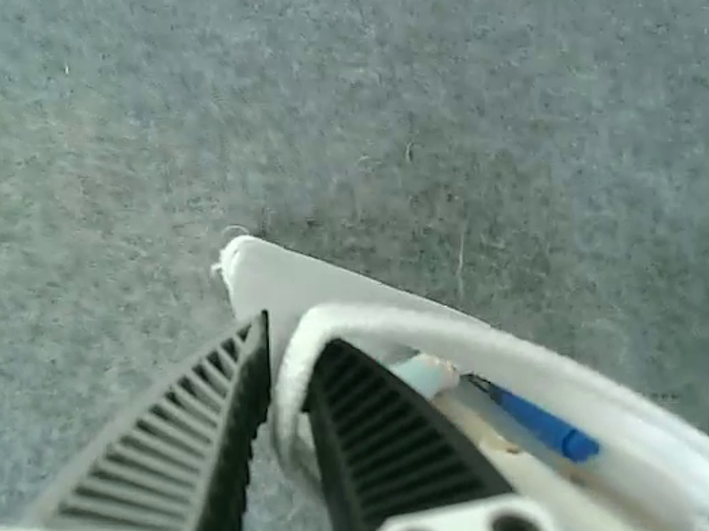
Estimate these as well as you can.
Can you tell how far the spot at x=355, y=169 is from the camera?
32.7 cm
camera to the spot at x=182, y=10 distance pls
33.6 cm
What's the camera depth reading for the spot at x=198, y=132?
32.0 cm
